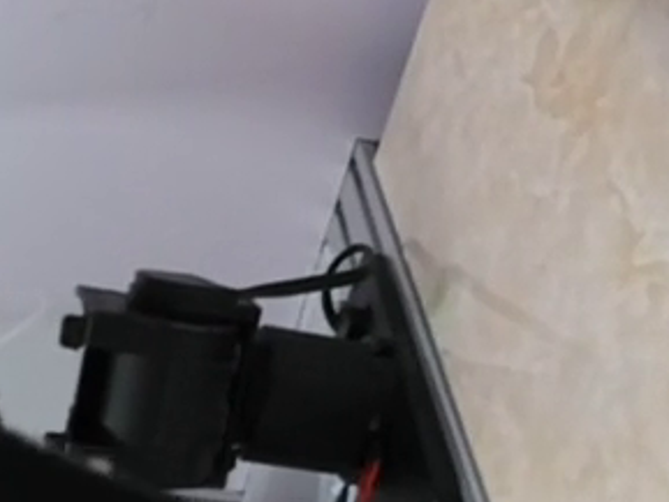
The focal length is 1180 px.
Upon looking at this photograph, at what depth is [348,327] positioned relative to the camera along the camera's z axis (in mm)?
582

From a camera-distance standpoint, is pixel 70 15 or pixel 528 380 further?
pixel 70 15

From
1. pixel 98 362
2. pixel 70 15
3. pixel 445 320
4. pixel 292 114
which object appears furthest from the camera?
pixel 292 114

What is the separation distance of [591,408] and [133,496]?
0.826ft

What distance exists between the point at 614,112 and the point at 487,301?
0.344 feet

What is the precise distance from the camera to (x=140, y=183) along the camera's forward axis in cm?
70.4

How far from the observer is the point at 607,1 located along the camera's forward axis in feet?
1.34

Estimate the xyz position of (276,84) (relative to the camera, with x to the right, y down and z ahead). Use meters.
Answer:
(-0.033, -0.095, 0.675)

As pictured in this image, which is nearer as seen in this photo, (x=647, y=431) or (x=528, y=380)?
(x=647, y=431)

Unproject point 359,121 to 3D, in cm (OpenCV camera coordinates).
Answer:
(1.5, -7.6, 69.6)

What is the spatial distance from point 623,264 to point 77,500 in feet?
0.85

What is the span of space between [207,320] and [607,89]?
7.45 inches

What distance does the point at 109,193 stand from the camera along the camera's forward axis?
2.313 feet

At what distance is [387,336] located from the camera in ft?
1.76

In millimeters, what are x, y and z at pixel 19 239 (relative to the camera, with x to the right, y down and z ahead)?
(-192, -8, 717)

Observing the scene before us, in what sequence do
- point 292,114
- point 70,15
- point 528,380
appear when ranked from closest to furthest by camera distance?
point 528,380, point 70,15, point 292,114

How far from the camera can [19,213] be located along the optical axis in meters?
0.71

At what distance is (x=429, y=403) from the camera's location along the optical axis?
19.32 inches

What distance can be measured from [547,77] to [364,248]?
0.582 ft

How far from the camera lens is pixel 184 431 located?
474 millimetres

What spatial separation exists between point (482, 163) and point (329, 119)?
0.693ft

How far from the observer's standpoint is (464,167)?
51.8cm
